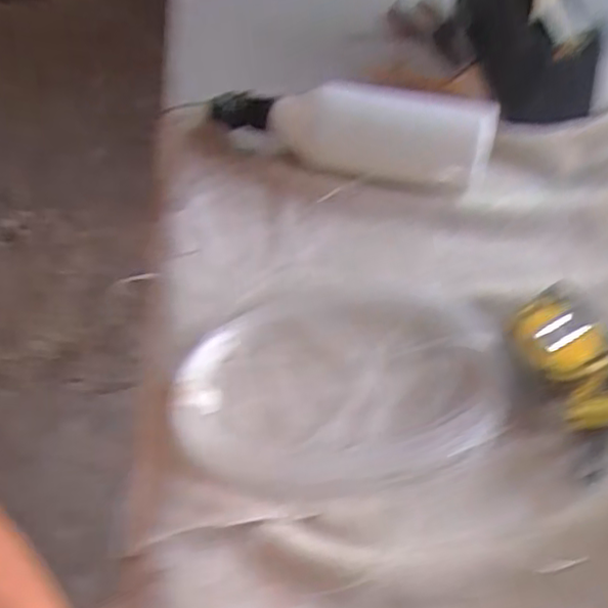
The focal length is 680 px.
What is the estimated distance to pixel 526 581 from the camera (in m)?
0.364

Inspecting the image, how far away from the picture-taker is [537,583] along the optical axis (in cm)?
36.2

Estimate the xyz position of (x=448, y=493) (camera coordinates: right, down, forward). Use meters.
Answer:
(0.086, 0.113, 0.402)

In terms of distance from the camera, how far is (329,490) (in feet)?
1.321

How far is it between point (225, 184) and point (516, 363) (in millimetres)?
277

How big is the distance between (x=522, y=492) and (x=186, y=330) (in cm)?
25.8

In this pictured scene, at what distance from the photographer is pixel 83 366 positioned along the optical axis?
1371mm

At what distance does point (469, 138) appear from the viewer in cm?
53.2

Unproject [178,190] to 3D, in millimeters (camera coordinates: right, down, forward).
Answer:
(-106, -95, 574)

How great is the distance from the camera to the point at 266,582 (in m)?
0.376

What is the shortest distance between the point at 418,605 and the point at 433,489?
6.7cm

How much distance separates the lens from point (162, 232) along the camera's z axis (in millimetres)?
547

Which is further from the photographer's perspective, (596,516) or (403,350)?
(403,350)

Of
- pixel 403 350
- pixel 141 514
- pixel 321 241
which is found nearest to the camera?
pixel 141 514

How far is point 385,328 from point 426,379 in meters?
0.047

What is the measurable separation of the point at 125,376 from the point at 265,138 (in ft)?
2.832

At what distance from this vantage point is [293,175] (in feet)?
1.891

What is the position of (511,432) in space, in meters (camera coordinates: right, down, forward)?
(0.129, 0.080, 0.420)

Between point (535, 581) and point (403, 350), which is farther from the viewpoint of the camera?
point (403, 350)

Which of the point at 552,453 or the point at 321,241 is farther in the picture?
the point at 321,241

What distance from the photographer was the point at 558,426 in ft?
1.375

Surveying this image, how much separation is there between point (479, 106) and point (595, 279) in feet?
0.516

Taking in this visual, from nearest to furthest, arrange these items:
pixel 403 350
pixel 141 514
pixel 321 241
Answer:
1. pixel 141 514
2. pixel 403 350
3. pixel 321 241
